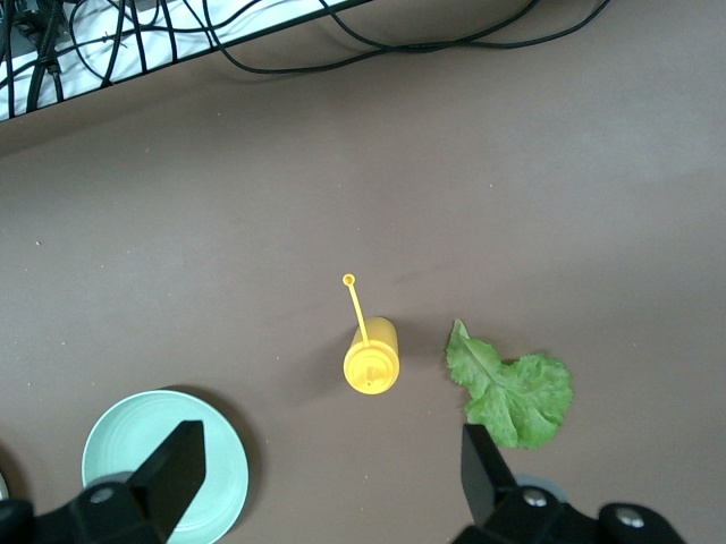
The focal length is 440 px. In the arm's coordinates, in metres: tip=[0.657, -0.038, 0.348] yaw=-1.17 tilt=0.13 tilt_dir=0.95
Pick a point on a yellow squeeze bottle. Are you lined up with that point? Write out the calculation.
Yellow squeeze bottle: pixel (371, 357)
Going straight down, the gripper lands at: (367, 341)
Offset right in the picture ≈ 0.004 m
Offset up in the picture ≈ -0.011 m
Picture right, in the arm's axes = (cos(yaw), sin(yaw)) = (cos(-1.17), sin(-1.17)) = (0.390, -0.921)
Picture up, in the arm's axes = (-sin(yaw), cos(yaw)) = (0.921, 0.390)
Move = offset right · picture right + offset up · picture up = 0.004 · (0.390, -0.921) + (-0.011) · (0.921, 0.390) = (-0.009, -0.008) m
Goal = tip + move = (0.657, -0.038) + (-0.009, -0.008) = (0.648, -0.046) m
Length of the move = √((-0.009)² + (-0.008)²) = 0.012 m
Lined up (within 0.02 m)? 0.012 < 0.02, so yes
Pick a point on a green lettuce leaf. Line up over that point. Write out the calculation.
Green lettuce leaf: pixel (520, 401)
Going straight down, the gripper lands at: (367, 341)
Offset right in the picture ≈ 0.164 m
Offset up in the picture ≈ -0.091 m
Picture right, in the arm's axes = (cos(yaw), sin(yaw)) = (cos(-1.17), sin(-1.17)) = (0.390, -0.921)
Picture up, in the arm's axes = (-sin(yaw), cos(yaw)) = (0.921, 0.390)
Move = offset right · picture right + offset up · picture up = 0.164 · (0.390, -0.921) + (-0.091) · (0.921, 0.390) = (-0.020, -0.187) m
Goal = tip + move = (0.657, -0.038) + (-0.020, -0.187) = (0.637, -0.225) m
Length of the move = √((-0.020)² + (-0.187)²) = 0.188 m
Already lined up (within 0.02 m)? 0.188 ≥ 0.02, so no
